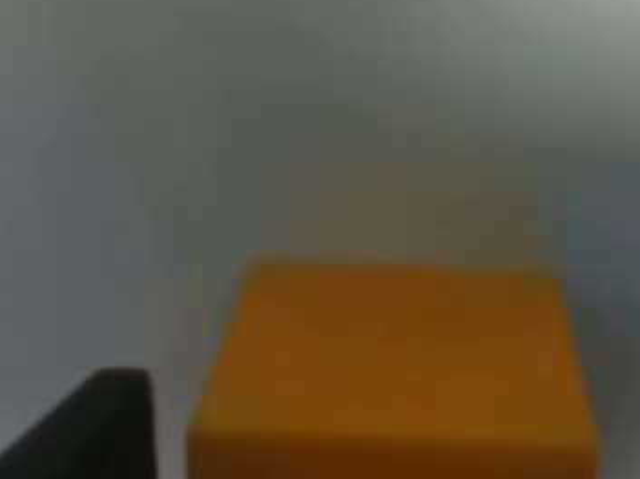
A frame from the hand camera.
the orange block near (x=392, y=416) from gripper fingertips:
2.3 cm
